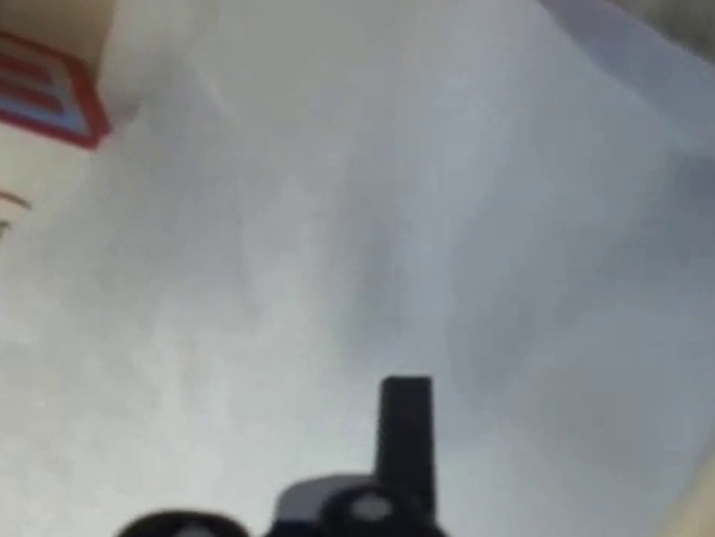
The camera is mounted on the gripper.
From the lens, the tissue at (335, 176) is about 159 mm away.
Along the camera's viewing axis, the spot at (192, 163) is 152 mm out.
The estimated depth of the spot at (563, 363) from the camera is 156 mm.
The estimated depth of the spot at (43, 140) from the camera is 138 mm.
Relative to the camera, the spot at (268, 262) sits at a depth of 165 mm.
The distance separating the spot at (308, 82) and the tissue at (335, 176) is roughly 14 mm.
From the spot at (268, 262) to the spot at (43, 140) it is 39 mm.
